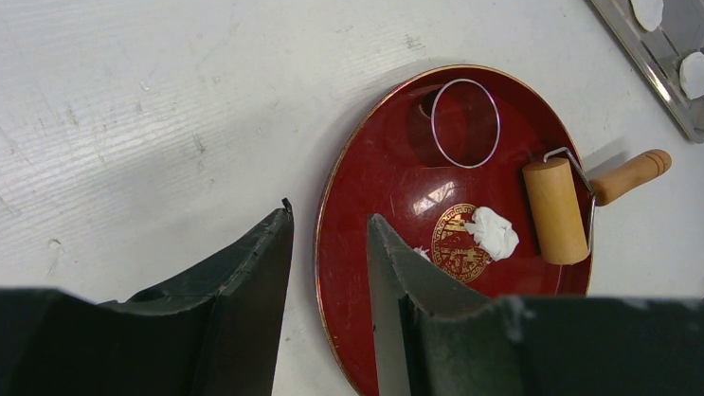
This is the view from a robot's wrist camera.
The sideways correction needed to align the end effector with the red plate located at [389, 180] is 4.2 cm right.
In the gripper's forward direction, the gap from the tips to the red plate located at [389, 180] measures 12.2 cm.
